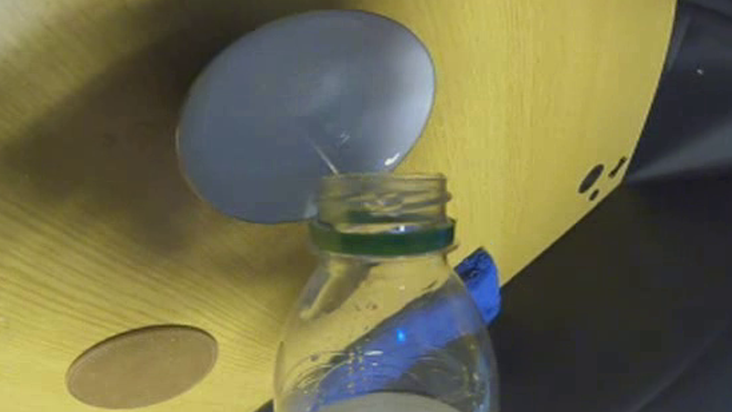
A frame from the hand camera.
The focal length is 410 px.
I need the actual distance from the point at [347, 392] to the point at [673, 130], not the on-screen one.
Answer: 67.1 cm.
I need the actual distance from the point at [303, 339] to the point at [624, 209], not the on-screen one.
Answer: 58.4 cm.
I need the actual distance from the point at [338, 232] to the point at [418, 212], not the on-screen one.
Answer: 1.9 cm.
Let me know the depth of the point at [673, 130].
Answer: 49.0 cm.
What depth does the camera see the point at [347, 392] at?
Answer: 8.9 cm.
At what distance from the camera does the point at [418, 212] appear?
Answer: 9.5 cm.
